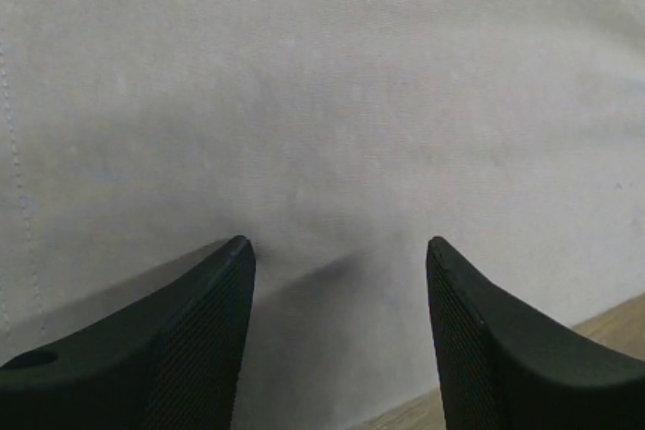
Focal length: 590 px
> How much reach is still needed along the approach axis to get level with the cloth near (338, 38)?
0.06 m.
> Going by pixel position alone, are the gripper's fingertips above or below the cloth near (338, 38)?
Below.
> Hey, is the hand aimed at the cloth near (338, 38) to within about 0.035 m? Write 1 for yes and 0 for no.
1
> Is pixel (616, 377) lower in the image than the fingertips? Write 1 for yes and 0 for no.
1.
